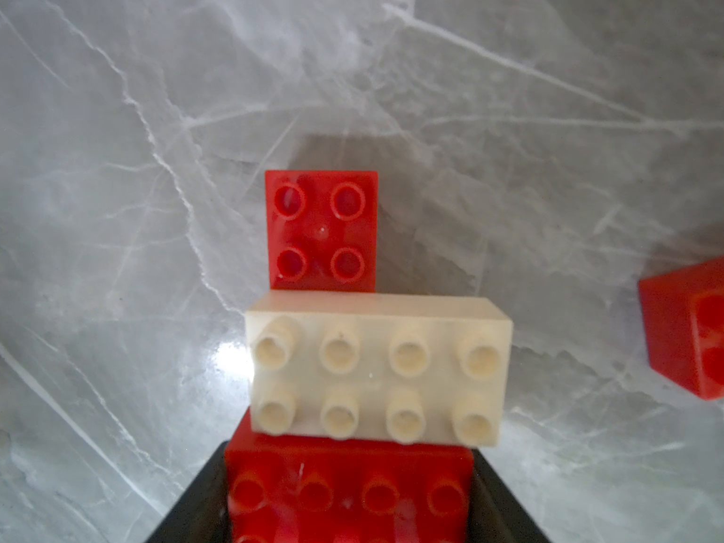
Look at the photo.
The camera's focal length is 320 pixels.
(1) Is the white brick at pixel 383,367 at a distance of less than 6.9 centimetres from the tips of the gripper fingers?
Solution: Yes.
